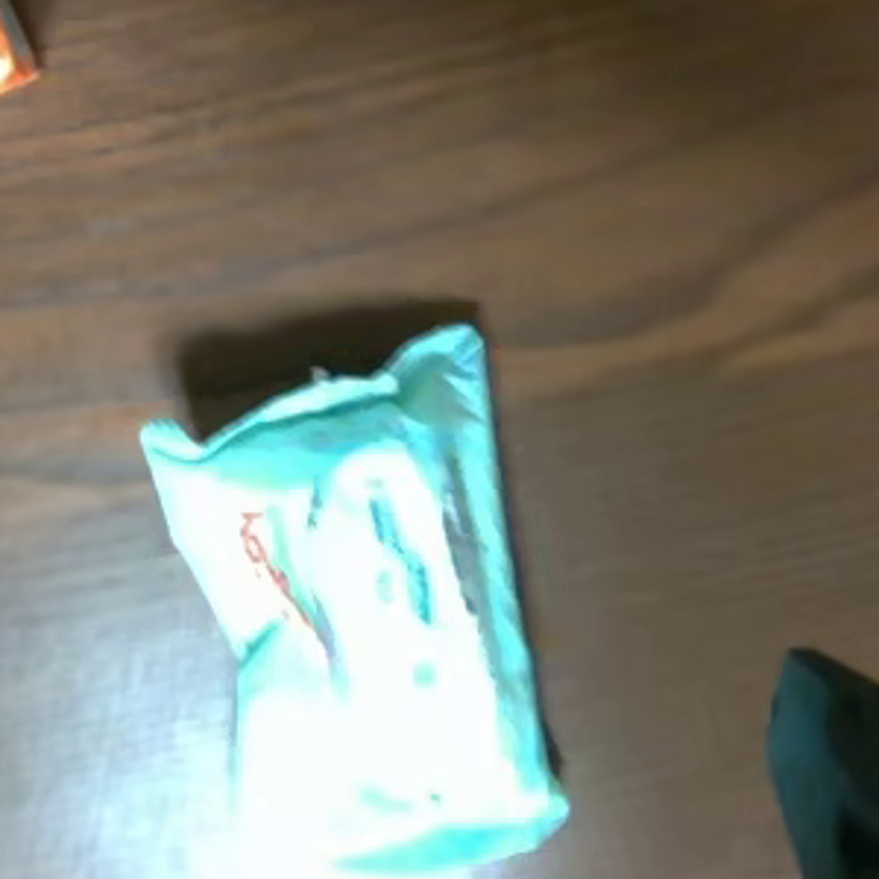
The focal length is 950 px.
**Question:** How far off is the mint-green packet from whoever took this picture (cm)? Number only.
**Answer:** 19.6

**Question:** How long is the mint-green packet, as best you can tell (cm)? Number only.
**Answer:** 12.1

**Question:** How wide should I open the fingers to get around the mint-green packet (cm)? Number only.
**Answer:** 6.5

